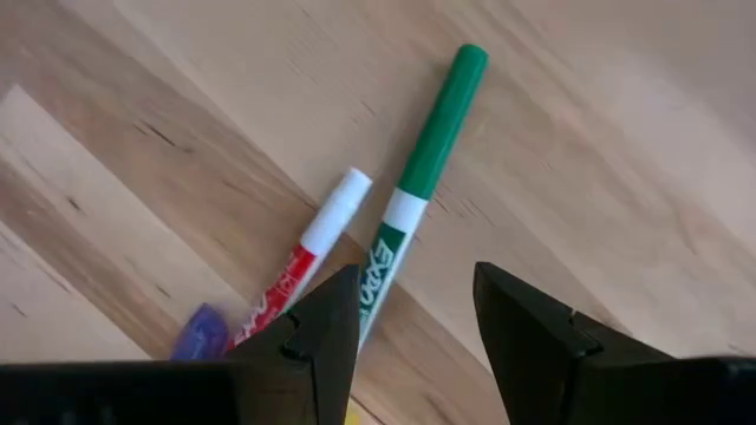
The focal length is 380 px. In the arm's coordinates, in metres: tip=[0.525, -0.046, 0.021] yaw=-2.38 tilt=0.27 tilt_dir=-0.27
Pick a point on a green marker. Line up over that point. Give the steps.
Green marker: at (422, 177)
Where the gripper would land: (423, 260)
Offset right in the picture ≈ -0.001 m
Offset up in the picture ≈ 0.028 m
Picture right, in the arm's axes = (cos(yaw), sin(yaw)) = (cos(-2.38), sin(-2.38)) = (-0.724, -0.690)
Picture up, in the arm's axes = (-sin(yaw), cos(yaw)) = (0.690, -0.724)
Move = offset right · picture right + offset up · picture up = -0.001 · (-0.724, -0.690) + 0.028 · (0.690, -0.724) = (0.020, -0.020) m
Goal = tip + move = (0.525, -0.046) + (0.020, -0.020) = (0.545, -0.066) m
Length of the move = √(0.020² + (-0.020)²) = 0.028 m
Lined up to begin with (within 0.02 m)? 0.028 ≥ 0.02, so no
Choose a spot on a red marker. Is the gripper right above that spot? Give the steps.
Red marker: at (311, 255)
Where the gripper would land: (423, 260)
Offset right in the picture ≈ -0.037 m
Offset up in the picture ≈ 0.002 m
Picture right, in the arm's axes = (cos(yaw), sin(yaw)) = (cos(-2.38), sin(-2.38)) = (-0.724, -0.690)
Picture up, in the arm's axes = (-sin(yaw), cos(yaw)) = (0.690, -0.724)
Move = offset right · picture right + offset up · picture up = -0.037 · (-0.724, -0.690) + 0.002 · (0.690, -0.724) = (0.028, 0.024) m
Goal = tip + move = (0.525, -0.046) + (0.028, 0.024) = (0.553, -0.022) m
Length of the move = √(0.028² + 0.024²) = 0.037 m
Lined up (within 0.02 m)? 0.037 ≥ 0.02, so no
